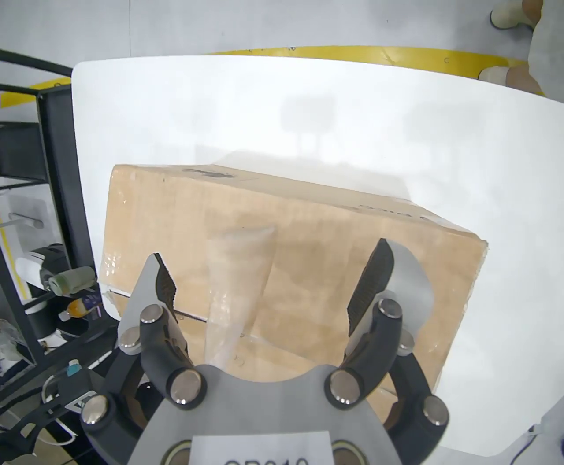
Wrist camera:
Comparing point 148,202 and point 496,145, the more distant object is point 496,145.
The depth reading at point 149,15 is 90 cm.
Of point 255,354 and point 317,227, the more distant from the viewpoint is point 255,354.
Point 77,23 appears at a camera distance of 98 cm.
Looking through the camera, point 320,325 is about 16 cm away.
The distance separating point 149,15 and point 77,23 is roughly 50 cm.
